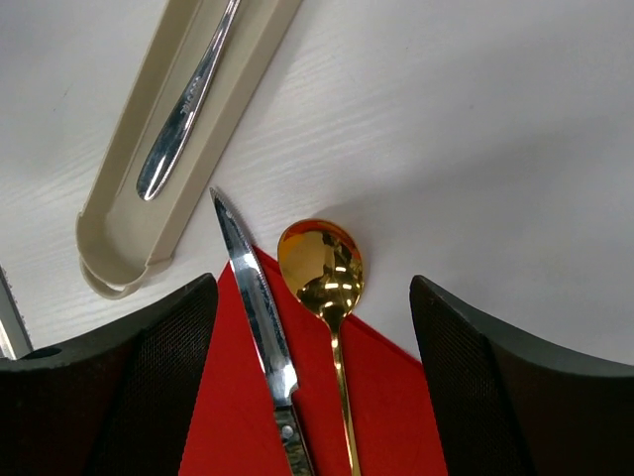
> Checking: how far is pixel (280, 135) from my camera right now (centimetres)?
18.4 centimetres
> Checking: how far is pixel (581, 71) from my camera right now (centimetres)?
14.8 centimetres
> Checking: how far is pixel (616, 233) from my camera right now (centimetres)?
15.4 centimetres
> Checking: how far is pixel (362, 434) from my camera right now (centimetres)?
19.7 centimetres
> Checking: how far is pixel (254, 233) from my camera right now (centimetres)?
19.6 centimetres
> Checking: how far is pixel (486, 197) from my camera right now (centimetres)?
16.4 centimetres
